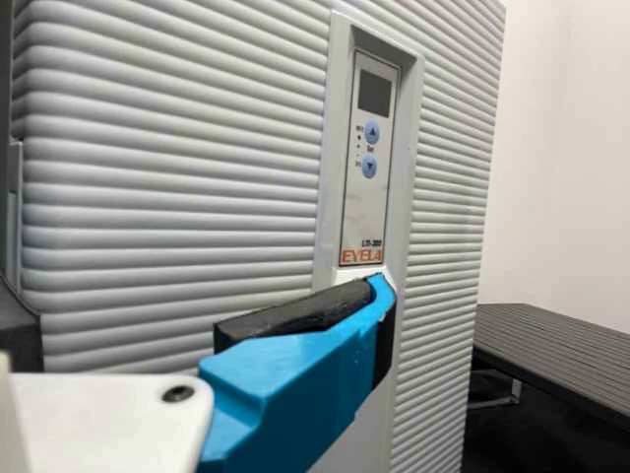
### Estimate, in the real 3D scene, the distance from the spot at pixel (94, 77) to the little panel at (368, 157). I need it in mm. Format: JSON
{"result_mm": 136}

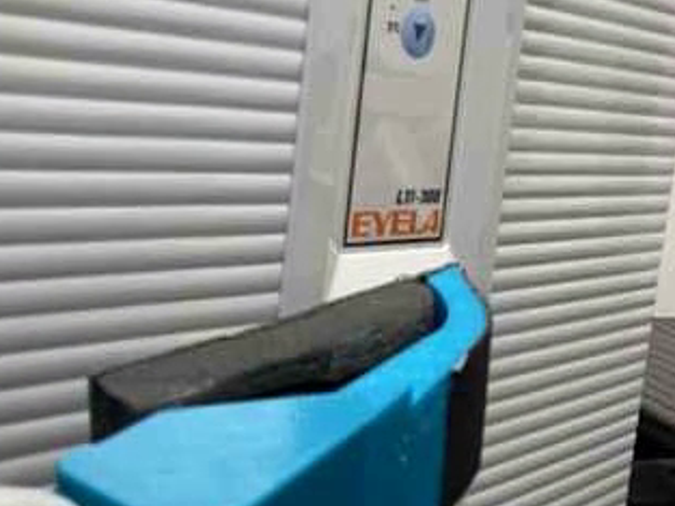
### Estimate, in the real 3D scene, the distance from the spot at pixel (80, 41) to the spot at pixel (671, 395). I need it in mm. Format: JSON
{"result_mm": 349}

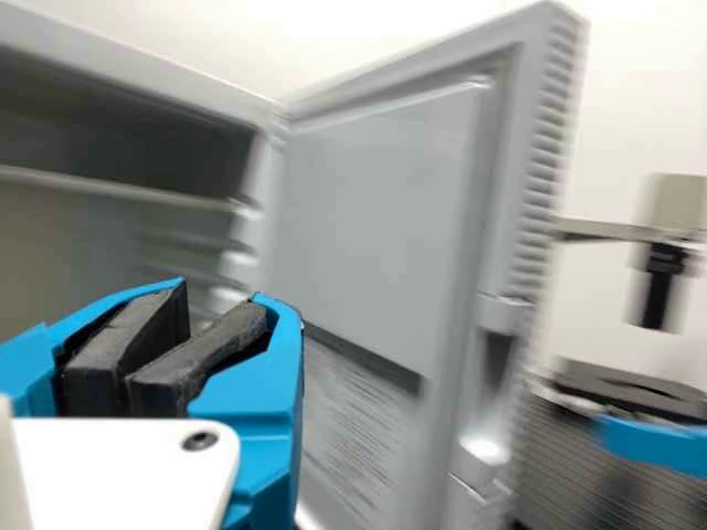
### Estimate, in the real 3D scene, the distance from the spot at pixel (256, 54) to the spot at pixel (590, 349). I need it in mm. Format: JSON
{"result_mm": 753}

